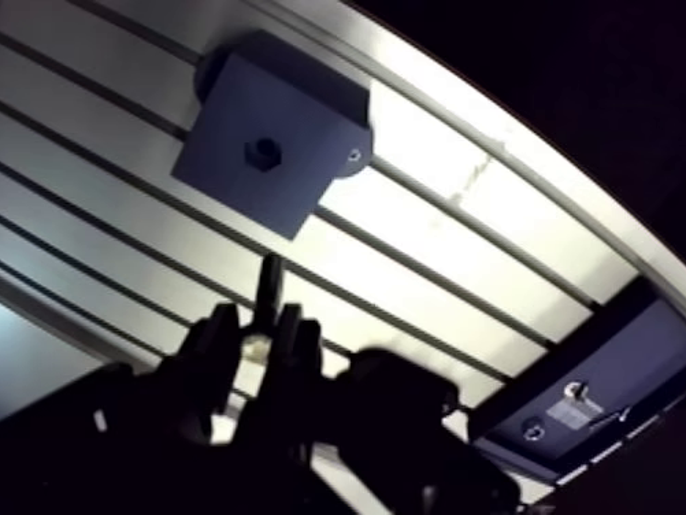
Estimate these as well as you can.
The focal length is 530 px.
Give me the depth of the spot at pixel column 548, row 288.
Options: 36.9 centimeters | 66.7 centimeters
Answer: 36.9 centimeters
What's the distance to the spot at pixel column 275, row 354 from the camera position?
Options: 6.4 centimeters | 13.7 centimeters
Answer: 13.7 centimeters
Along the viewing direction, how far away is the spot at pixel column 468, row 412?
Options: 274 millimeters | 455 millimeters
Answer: 455 millimeters
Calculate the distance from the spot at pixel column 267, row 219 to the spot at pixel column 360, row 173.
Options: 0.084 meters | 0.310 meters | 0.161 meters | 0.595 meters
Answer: 0.084 meters
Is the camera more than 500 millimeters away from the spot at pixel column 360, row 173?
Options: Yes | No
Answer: No
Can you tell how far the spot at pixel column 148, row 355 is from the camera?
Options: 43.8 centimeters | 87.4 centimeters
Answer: 43.8 centimeters
